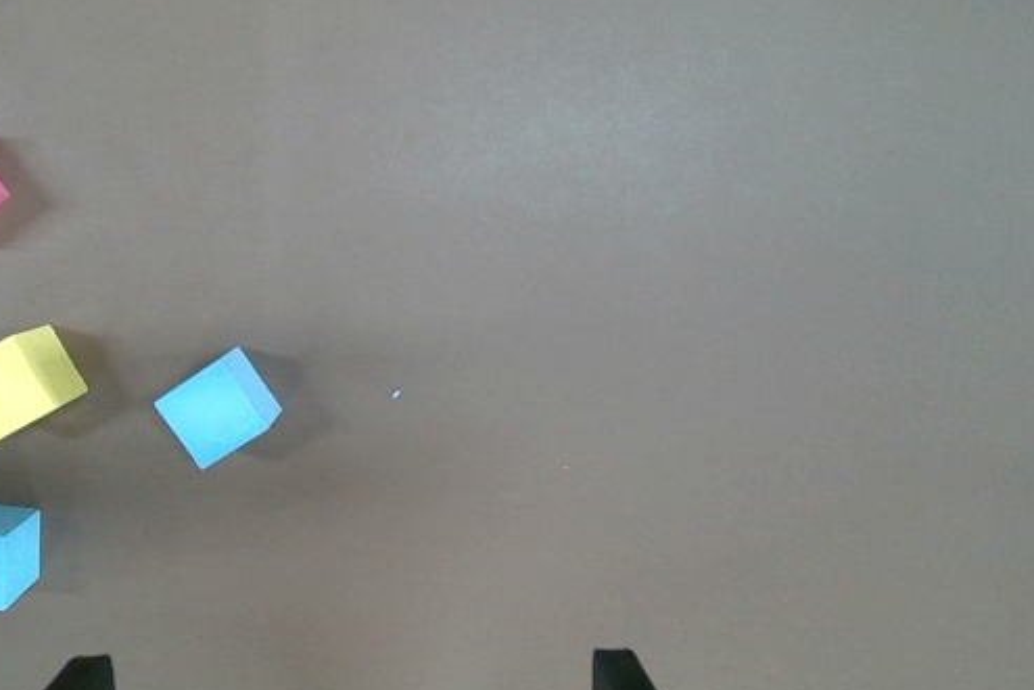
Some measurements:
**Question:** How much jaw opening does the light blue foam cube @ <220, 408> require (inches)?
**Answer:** 2.8

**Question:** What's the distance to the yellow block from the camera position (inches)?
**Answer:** 22.6

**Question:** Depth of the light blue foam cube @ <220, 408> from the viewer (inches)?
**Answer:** 22.7

